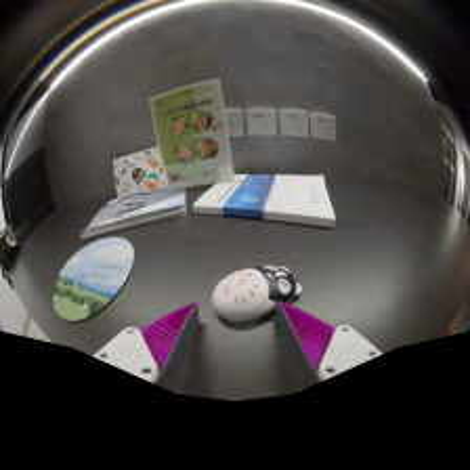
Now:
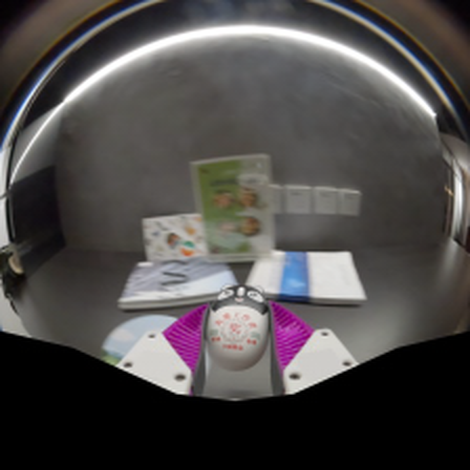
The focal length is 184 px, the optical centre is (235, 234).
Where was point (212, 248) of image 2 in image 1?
[172, 176]
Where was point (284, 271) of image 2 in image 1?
[239, 189]
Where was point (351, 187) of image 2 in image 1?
[323, 112]
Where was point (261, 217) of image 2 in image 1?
[215, 137]
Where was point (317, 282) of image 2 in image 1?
[276, 198]
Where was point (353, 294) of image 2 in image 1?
[319, 213]
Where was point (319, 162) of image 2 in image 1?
[283, 86]
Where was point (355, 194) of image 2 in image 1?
[329, 118]
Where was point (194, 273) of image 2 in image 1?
[151, 200]
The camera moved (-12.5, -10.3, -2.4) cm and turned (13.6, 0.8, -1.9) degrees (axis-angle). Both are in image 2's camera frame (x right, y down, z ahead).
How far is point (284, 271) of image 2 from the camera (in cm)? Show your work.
In image 1: (239, 189)
Lens distortion: small
With the camera's turn undone = (239, 189) rotated by (-13.6, -0.8, 1.9) degrees = (237, 234)
Shift in x = 237 − 284 = -47 px
Pixels from centre = 237 − 235 = 2 px
Depth = (focal length × move right − pixels from centre × move ahead) / shift = (184 × (-12.5) − 2 × (-2.4)) / (-47) = (-2300 − (-4.8)) / (-47) = -2295.2 / (-47) = 48.8 cm
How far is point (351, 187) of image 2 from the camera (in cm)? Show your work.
In image 1: (323, 112)
Lens distortion: too large to triangulate
Estimated depth ≈ 54.3 cm
